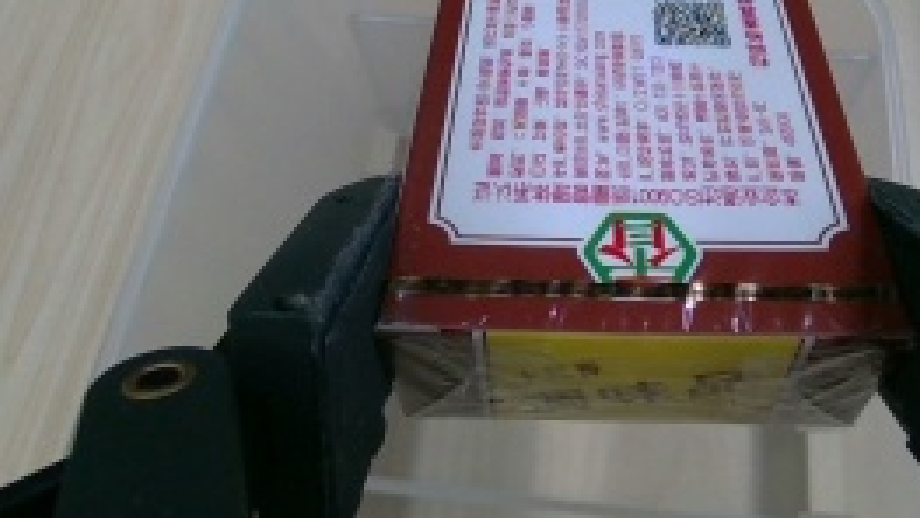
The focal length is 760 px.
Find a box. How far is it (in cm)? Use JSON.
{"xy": [638, 274], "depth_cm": 7.8}
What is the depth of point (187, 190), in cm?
13.6
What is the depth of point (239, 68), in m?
0.149
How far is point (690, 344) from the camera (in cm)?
7.5
